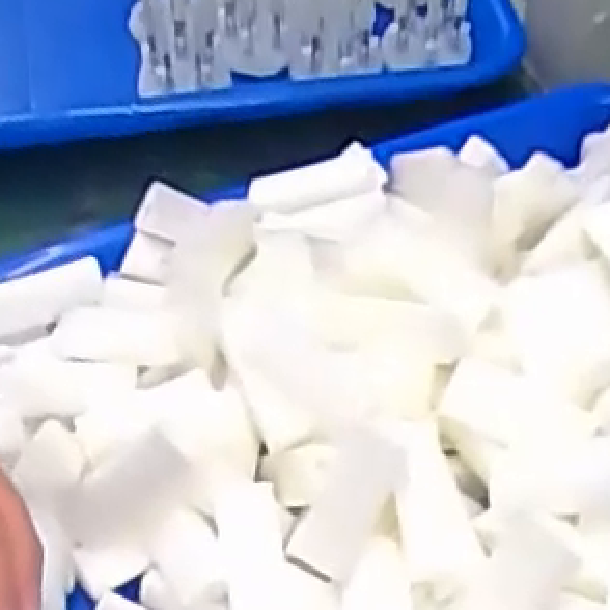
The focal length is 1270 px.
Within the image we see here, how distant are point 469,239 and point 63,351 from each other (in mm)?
142

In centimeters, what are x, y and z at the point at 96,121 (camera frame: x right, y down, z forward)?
(-8.5, -7.5, 51.8)

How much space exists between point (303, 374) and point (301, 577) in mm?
63

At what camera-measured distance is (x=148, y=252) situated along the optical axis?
0.45 metres

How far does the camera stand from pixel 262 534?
382 mm

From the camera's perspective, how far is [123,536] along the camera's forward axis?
0.38 meters

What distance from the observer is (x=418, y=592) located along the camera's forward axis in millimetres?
378

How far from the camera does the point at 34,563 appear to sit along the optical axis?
329 millimetres

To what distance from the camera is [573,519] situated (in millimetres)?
360

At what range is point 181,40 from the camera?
0.54 m

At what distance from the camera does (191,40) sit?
0.54m

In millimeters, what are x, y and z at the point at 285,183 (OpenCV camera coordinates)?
(-7, -43, 458)

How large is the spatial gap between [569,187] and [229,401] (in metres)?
0.14

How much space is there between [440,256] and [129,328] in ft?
0.35

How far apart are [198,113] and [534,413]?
0.21m

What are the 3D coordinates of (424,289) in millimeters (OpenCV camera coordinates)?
(37, -5, 396)

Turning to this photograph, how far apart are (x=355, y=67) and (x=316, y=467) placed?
21.2cm

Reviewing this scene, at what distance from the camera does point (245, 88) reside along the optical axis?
1.751 ft
